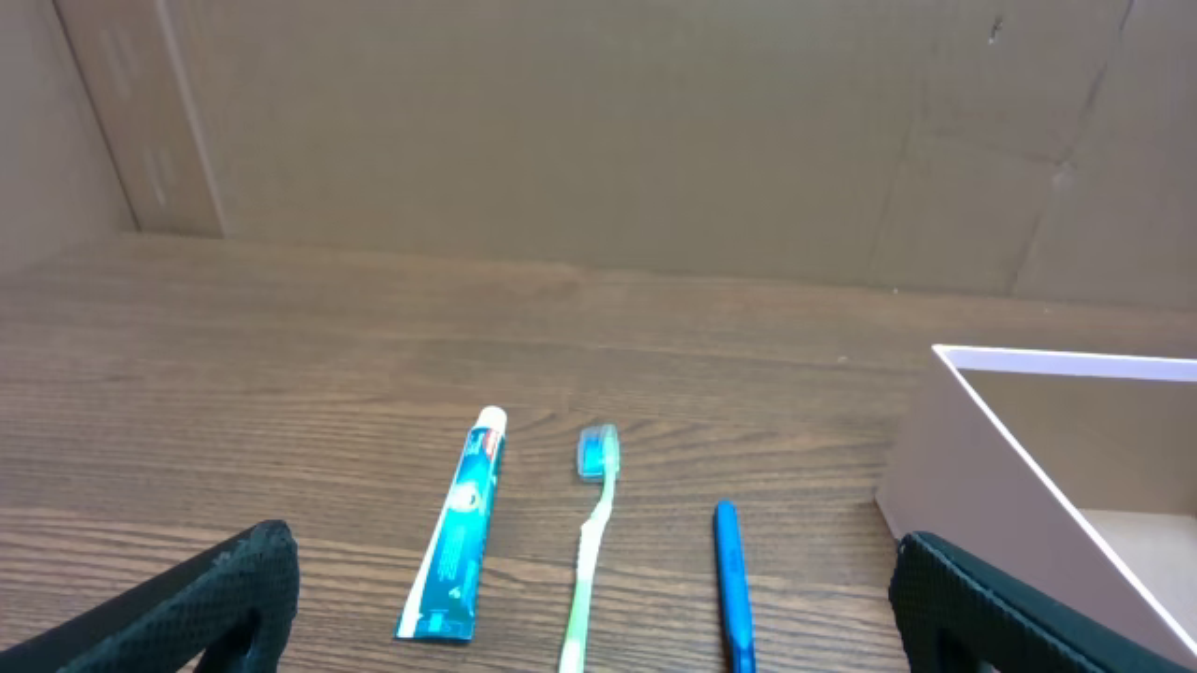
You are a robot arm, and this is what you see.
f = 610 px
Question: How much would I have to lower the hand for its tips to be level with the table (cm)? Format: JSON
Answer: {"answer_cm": 17.1}

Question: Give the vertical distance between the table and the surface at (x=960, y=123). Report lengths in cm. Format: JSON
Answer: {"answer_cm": 16.1}

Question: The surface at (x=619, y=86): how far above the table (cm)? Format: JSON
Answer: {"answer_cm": 17.4}

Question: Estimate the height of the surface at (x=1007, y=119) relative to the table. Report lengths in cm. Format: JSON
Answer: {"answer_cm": 16.8}

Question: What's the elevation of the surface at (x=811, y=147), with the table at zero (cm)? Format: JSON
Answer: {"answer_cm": 13.2}

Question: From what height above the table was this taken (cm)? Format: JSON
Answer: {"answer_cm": 24.7}

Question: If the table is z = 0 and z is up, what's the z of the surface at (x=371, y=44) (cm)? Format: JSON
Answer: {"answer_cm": 19.6}

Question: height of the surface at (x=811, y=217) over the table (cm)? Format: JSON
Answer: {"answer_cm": 6.7}

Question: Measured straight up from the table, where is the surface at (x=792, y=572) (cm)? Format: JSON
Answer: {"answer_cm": 0.0}

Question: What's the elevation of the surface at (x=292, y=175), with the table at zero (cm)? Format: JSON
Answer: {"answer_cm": 7.5}

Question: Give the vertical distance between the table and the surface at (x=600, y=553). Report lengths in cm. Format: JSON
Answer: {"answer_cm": 0.0}

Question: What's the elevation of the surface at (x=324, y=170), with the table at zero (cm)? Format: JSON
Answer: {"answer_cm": 8.1}

